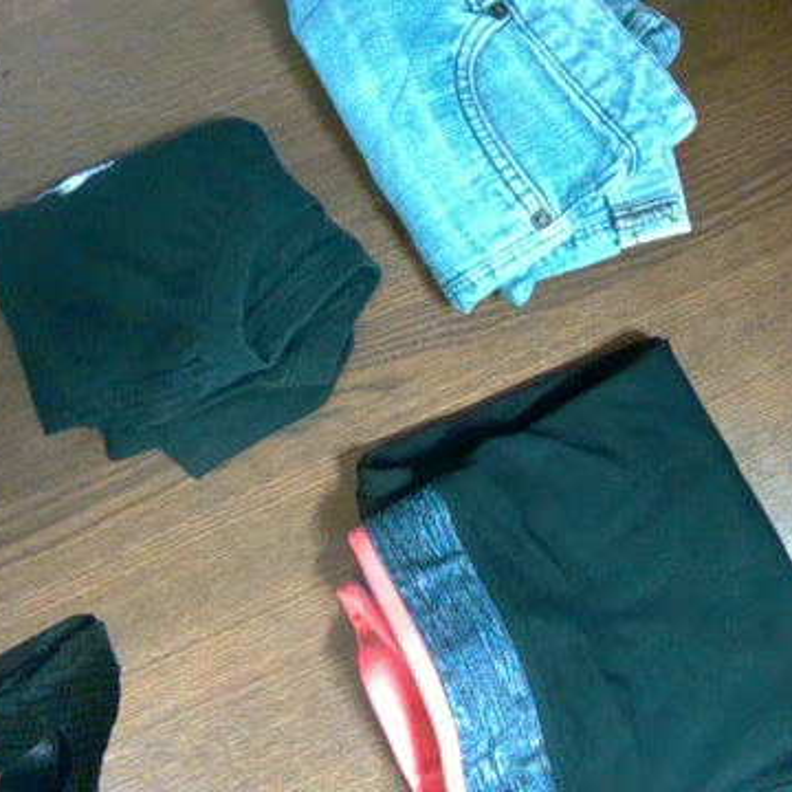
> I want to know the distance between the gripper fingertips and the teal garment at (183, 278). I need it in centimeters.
The fingertips are 29 centimeters from the teal garment at (183, 278).
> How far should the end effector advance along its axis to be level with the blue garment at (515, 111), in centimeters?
31 centimeters.
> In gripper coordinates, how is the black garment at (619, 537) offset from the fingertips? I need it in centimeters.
Measured from the fingertips in the end effector's frame, the black garment at (619, 537) lies 8 centimeters right, 13 centimeters down and 21 centimeters forward.
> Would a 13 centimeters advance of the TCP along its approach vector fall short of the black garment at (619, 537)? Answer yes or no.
yes
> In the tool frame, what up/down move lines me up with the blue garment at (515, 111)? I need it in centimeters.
The up/down offset of the blue garment at (515, 111) from the tool axis, in the gripper's own frame, is 5 centimeters up.
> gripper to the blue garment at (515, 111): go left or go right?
Going by the photo, right.
